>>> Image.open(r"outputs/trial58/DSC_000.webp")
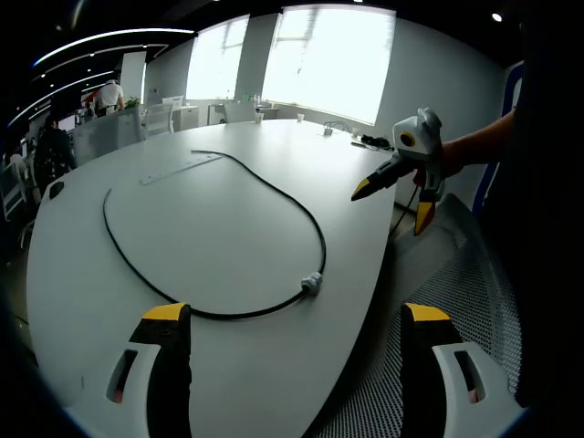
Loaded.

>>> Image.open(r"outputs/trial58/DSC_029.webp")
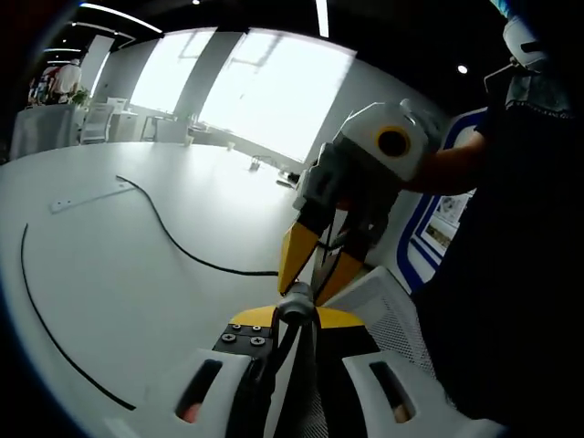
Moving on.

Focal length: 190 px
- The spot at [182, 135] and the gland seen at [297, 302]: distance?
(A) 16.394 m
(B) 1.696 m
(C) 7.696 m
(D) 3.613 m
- B
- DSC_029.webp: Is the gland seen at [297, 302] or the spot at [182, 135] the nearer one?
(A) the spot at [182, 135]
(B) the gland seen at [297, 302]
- B
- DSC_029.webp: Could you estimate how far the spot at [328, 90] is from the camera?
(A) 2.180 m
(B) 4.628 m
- A
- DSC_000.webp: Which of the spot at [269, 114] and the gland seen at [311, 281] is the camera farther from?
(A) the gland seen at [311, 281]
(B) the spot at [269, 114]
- B
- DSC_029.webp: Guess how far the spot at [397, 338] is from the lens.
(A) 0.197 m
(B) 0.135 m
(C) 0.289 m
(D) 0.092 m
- A
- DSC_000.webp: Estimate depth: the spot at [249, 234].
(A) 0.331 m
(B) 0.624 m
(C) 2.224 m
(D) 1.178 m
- A
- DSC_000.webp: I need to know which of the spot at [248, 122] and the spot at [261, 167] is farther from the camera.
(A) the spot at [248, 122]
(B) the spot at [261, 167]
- A
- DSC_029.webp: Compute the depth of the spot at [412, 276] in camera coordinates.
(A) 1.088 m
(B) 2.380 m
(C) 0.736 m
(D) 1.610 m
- D
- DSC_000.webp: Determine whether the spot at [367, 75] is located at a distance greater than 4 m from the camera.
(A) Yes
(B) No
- B
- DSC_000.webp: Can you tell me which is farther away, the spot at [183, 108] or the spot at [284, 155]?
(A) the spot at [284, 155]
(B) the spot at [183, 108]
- B
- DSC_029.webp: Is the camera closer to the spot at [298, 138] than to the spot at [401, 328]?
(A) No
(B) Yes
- A
